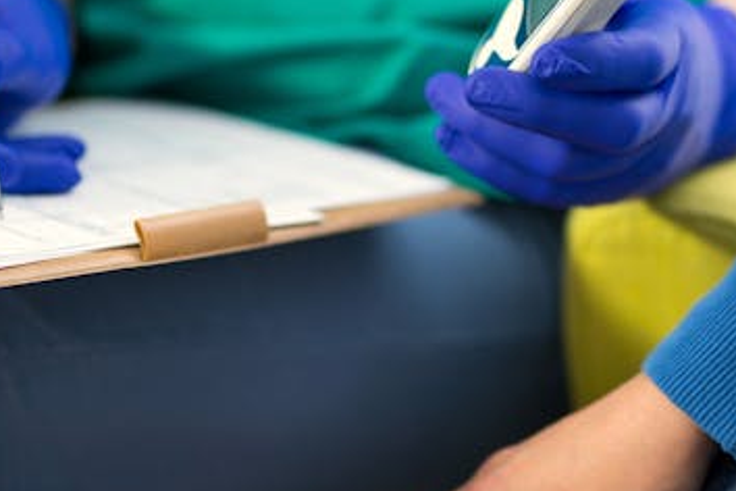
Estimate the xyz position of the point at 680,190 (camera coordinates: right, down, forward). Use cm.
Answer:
(15, -3, 79)

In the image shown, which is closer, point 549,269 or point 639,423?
point 639,423

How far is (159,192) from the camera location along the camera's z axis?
754 millimetres

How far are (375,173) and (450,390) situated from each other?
0.38ft

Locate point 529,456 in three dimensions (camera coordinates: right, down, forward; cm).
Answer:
(7, 9, 71)

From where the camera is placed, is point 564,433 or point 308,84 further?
point 308,84

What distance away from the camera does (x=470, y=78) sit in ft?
2.29

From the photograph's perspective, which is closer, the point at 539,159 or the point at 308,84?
the point at 539,159

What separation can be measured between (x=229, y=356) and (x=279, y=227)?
10 cm

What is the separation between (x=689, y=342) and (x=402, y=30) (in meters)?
0.30

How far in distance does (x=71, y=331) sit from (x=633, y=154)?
0.27m

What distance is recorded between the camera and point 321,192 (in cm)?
77

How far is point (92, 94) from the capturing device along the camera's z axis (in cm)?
101

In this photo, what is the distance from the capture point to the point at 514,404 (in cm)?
86

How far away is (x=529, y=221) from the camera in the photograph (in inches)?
34.9

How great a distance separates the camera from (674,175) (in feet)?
2.57

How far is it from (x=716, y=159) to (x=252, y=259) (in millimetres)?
236

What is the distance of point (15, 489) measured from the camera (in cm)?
78

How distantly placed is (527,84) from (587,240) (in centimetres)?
16

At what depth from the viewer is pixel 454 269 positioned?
84 cm

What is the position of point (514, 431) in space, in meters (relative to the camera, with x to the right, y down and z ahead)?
(0.08, 0.10, 0.86)
